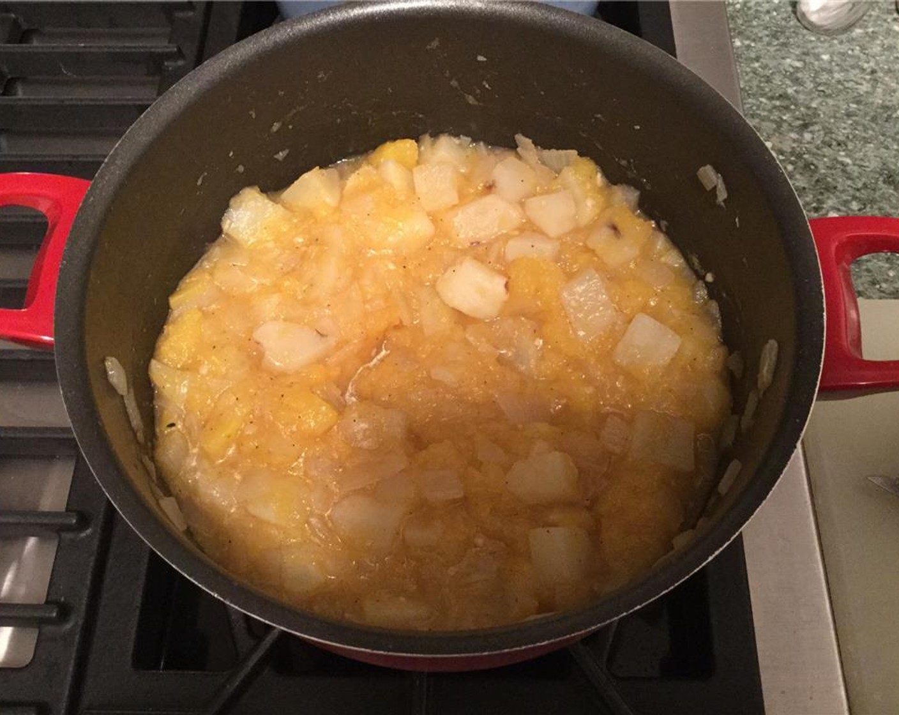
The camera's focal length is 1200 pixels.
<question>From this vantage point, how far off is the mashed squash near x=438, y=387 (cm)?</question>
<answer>48.4</answer>
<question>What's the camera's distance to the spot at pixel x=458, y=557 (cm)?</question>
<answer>45.0</answer>
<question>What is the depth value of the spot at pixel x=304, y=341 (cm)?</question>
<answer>49.3</answer>
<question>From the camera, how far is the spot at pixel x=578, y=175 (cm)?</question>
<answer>52.9</answer>
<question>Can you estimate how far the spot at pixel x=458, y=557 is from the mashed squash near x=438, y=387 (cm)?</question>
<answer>7.2</answer>
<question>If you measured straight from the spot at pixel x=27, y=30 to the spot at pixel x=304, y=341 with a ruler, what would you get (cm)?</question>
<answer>22.2</answer>
